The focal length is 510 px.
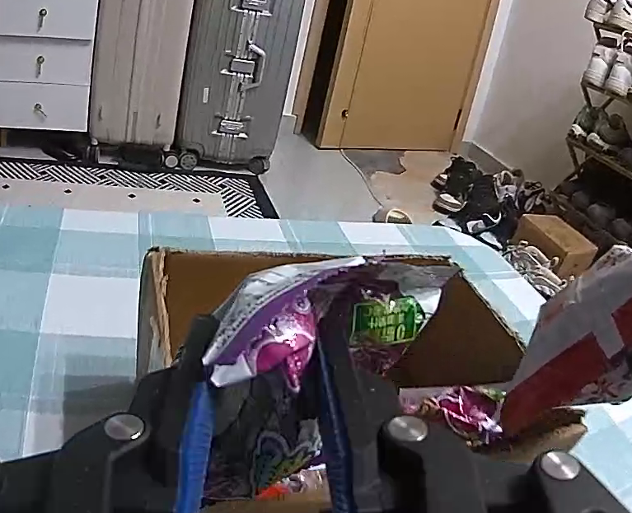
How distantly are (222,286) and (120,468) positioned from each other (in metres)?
0.220

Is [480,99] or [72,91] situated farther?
[480,99]

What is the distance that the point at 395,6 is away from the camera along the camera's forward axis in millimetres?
1950

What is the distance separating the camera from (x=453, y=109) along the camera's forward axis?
246.7cm

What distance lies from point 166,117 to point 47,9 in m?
0.532

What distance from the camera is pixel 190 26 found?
1.443 meters

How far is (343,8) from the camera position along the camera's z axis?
1913 mm

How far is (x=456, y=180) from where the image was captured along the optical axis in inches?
77.29

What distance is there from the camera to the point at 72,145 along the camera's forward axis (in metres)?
1.538

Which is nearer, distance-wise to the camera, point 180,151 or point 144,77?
point 144,77

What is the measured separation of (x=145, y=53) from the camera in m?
1.421

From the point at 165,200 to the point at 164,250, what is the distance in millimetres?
1263

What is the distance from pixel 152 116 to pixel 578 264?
144.9 cm

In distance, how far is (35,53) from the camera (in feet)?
4.304

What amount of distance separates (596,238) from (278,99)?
1190 millimetres

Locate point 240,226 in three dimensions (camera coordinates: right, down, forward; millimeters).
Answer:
(-79, -31, 523)

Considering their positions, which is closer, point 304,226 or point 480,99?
point 304,226

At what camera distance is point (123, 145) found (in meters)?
1.577

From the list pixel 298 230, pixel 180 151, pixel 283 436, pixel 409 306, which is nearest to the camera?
pixel 283 436

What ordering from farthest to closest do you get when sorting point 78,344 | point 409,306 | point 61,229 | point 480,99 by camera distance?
point 480,99, point 61,229, point 78,344, point 409,306

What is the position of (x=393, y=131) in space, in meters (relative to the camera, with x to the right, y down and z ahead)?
(0.371, -0.582, 2.324)

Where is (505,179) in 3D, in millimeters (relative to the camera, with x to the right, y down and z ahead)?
(792, -300, 1991)

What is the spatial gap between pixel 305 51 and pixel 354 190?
0.706m
